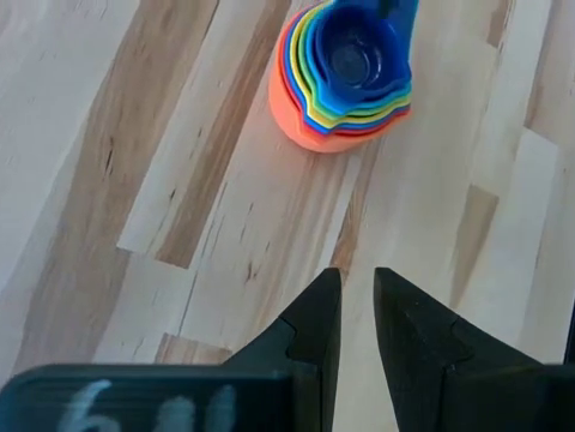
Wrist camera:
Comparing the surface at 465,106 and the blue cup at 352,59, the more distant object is the surface at 465,106.
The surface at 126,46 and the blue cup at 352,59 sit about 14.4 cm from each other.
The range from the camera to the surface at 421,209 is 29.1 cm.
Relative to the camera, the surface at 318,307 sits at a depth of 7.8 cm.
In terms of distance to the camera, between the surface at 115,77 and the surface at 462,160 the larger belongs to the surface at 462,160.
